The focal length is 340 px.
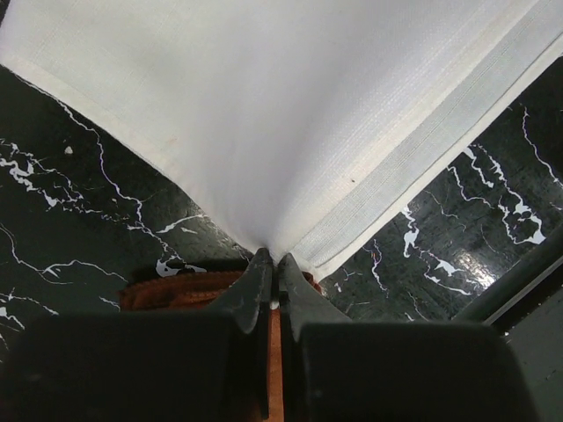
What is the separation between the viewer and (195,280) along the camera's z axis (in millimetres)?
230

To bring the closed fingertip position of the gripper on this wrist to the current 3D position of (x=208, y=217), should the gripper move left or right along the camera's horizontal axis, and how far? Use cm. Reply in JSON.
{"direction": "left", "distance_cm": 4.8}

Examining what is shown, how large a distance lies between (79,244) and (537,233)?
325 millimetres

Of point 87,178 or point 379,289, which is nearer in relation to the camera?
point 87,178

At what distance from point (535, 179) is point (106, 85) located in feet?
0.921

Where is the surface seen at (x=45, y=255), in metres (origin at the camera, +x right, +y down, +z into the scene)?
(-0.163, 0.028, 0.233)

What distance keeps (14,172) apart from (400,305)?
0.280 metres

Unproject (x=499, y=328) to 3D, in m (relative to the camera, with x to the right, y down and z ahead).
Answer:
(0.175, 0.092, 0.274)

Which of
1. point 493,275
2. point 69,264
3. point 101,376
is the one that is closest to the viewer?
point 101,376

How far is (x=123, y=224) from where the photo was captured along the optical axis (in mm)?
229

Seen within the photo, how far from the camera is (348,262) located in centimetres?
24.6

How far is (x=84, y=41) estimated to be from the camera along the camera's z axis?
0.183m

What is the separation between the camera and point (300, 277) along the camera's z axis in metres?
0.110

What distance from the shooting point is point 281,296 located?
0.093 m

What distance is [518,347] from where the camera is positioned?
10.88 inches

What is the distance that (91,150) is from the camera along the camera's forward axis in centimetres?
21.2

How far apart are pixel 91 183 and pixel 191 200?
0.064 meters

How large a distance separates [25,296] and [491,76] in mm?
345

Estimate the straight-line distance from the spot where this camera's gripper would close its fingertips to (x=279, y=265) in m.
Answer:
0.024

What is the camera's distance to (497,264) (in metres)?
0.254

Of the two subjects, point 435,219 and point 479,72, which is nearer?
point 479,72

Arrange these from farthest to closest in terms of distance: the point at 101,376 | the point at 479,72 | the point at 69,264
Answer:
the point at 69,264, the point at 479,72, the point at 101,376

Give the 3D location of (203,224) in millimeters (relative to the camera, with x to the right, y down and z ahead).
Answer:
(-53, 7, 232)

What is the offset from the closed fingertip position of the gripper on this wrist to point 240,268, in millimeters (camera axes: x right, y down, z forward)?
(-28, 19, 94)

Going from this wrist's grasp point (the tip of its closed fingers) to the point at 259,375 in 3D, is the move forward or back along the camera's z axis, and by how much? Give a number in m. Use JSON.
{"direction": "back", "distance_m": 0.094}

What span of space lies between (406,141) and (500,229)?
0.326ft

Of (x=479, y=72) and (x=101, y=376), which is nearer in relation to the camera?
(x=101, y=376)
